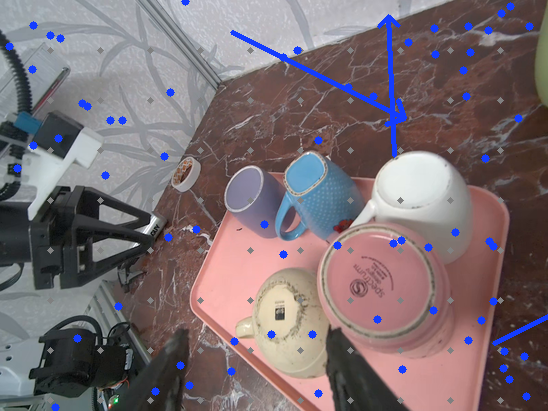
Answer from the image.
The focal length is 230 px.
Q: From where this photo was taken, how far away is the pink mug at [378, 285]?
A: The depth at the pink mug at [378, 285] is 6.7 inches.
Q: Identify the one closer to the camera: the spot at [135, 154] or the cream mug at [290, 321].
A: Of the spot at [135, 154] and the cream mug at [290, 321], the one in front from the camera's view is the cream mug at [290, 321].
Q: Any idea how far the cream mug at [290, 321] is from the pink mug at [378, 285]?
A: The segment joining the cream mug at [290, 321] and the pink mug at [378, 285] has a length of 3.5 inches.
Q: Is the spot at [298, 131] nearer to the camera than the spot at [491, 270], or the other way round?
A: Weighing the spot at [491, 270] against the spot at [298, 131] for camera distance, the nearer is the spot at [491, 270].
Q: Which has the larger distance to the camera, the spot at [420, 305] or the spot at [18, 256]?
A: Of the spot at [420, 305] and the spot at [18, 256], the one with the larger depth is the spot at [18, 256].
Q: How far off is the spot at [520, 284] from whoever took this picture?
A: The distance between the camera and the spot at [520, 284] comes out to 8.7 inches.
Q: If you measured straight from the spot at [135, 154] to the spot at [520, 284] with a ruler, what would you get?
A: Measured point to point, the spot at [135, 154] and the spot at [520, 284] are 32.4 inches apart.
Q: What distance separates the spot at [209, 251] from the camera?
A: From the viewpoint of this photo, the spot at [209, 251] is 17.1 inches away.
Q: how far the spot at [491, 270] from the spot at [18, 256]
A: The 3D distance between the spot at [491, 270] and the spot at [18, 256] comes to 17.3 inches.
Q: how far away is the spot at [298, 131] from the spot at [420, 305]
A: Going straight from the spot at [420, 305] to the spot at [298, 131] covers 14.7 inches.
